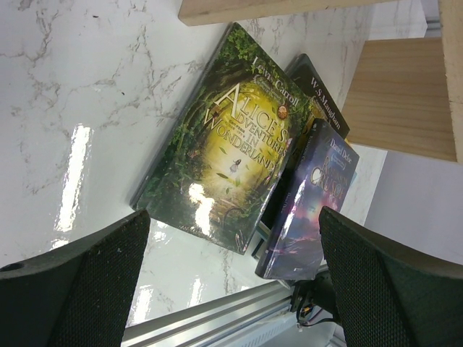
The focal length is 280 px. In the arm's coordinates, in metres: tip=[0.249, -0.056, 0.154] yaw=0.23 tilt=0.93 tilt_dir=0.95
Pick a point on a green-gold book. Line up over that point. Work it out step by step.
Green-gold book: pixel (210, 183)
Going straight down, the gripper lands at: (114, 158)
Offset right in the image ≈ 0.087 m
Offset up in the image ≈ -0.041 m
Image right, in the arm's axes = (cos(yaw), sin(yaw)) = (cos(0.23), sin(0.23)) = (0.974, 0.228)
Image up, in the arm's axes = (-sin(yaw), cos(yaw)) = (-0.228, 0.974)
Move = offset right * image right + offset up * image up = 0.087 * (0.974, 0.228) + (-0.041) * (-0.228, 0.974) = (0.094, -0.020) m
Goal = tip + move = (0.249, -0.056) + (0.094, -0.020) = (0.343, -0.076) m
Distance to move = sqrt(0.094^2 + (-0.020)^2) = 0.096 m
Already lined up (within 0.02 m)? 0.096 >= 0.02, so no
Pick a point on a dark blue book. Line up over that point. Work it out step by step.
Dark blue book: pixel (327, 164)
Going straight down, the gripper lands at: (114, 158)
Offset right in the image ≈ 0.263 m
Offset up in the image ≈ -0.047 m
Image right, in the arm's axes = (cos(yaw), sin(yaw)) = (cos(0.23), sin(0.23)) = (0.974, 0.228)
Image up, in the arm's axes = (-sin(yaw), cos(yaw)) = (-0.228, 0.974)
Move = offset right * image right + offset up * image up = 0.263 * (0.974, 0.228) + (-0.047) * (-0.228, 0.974) = (0.267, 0.014) m
Goal = tip + move = (0.249, -0.056) + (0.267, 0.014) = (0.516, -0.042) m
Distance to move = sqrt(0.267^2 + 0.014^2) = 0.267 m
Already lined up (within 0.02 m)? 0.267 >= 0.02, so no
